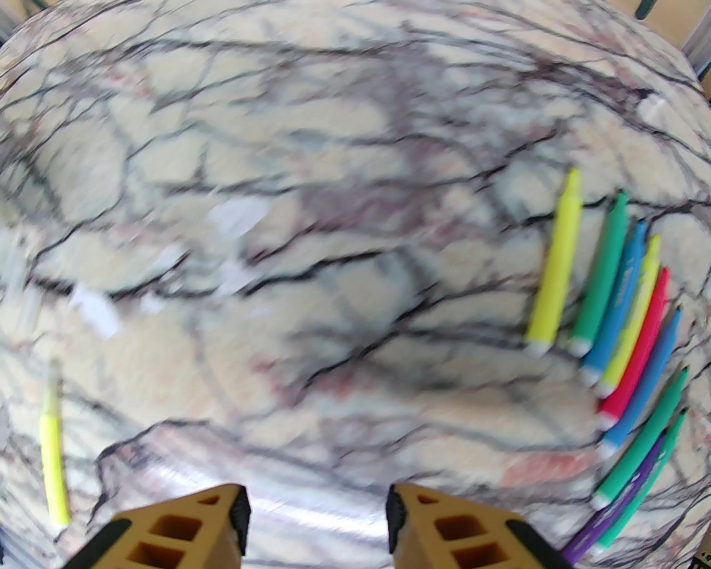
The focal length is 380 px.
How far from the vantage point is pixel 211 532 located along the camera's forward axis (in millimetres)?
61

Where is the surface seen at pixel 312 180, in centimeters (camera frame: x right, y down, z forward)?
(-0.5, -6.2, 21.1)

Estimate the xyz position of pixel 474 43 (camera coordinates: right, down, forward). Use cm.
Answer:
(11.8, -18.8, 21.8)

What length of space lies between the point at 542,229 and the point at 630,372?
0.352 ft

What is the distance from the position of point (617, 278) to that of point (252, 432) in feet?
0.777

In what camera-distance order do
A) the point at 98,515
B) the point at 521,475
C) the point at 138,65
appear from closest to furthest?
the point at 521,475 < the point at 98,515 < the point at 138,65

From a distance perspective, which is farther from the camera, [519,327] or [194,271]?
[194,271]

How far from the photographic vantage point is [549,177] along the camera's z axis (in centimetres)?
19.6

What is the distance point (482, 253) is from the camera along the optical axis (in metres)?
0.193

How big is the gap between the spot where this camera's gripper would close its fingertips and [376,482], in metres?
0.109

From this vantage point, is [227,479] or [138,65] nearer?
[227,479]

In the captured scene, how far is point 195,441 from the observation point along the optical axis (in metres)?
0.193

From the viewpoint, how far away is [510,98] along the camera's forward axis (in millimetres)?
208

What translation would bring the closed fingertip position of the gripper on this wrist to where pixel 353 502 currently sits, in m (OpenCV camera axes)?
(0.016, 0.068, 0.089)

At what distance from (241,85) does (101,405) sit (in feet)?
0.777

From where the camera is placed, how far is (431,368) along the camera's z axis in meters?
0.187

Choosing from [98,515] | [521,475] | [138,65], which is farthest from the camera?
[138,65]

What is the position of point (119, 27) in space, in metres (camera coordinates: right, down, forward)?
(-0.212, -0.274, 0.269)

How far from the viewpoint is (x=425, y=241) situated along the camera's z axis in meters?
0.198

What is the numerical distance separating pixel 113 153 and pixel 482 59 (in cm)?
28.4

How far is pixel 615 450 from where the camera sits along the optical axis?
154mm

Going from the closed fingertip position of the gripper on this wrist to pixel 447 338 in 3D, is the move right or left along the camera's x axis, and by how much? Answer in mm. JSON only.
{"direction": "right", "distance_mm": 65}

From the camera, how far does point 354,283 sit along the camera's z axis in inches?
7.81

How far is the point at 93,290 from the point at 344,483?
198 mm

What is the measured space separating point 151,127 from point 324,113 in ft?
0.415

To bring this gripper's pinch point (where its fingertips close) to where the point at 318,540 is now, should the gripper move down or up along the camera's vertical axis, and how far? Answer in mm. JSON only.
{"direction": "down", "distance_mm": 96}

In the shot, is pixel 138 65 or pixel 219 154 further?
pixel 138 65
